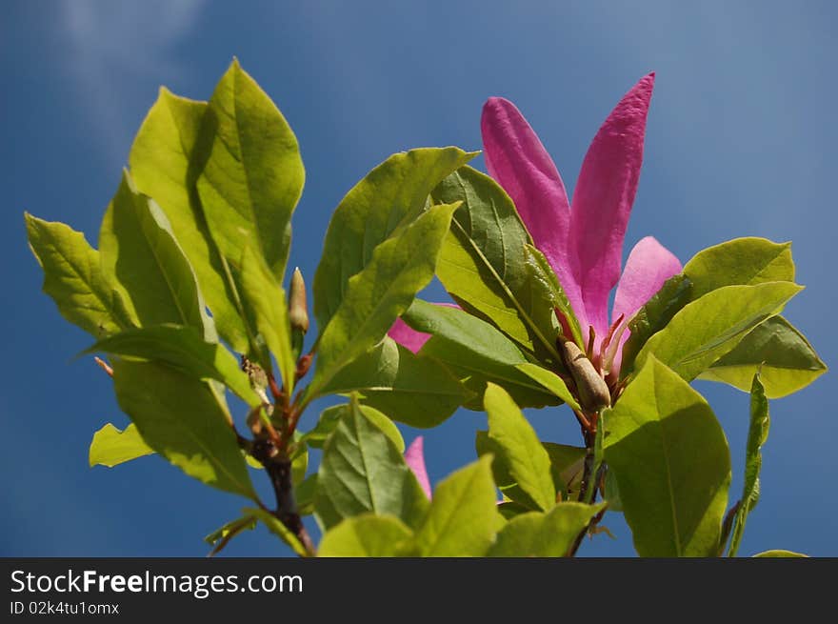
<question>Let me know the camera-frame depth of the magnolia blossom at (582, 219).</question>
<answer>The depth is 41.3 centimeters.</answer>
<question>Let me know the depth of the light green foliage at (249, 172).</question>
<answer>The depth is 34.7 centimeters.</answer>
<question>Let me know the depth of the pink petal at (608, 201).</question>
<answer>The depth is 40.8 centimeters.</answer>
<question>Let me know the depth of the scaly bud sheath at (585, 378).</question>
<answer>The depth is 38.7 centimeters.</answer>
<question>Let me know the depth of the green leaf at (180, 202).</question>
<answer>The depth is 34.8 centimeters.</answer>
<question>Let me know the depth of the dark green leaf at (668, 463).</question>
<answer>The depth is 34.3 centimeters.</answer>
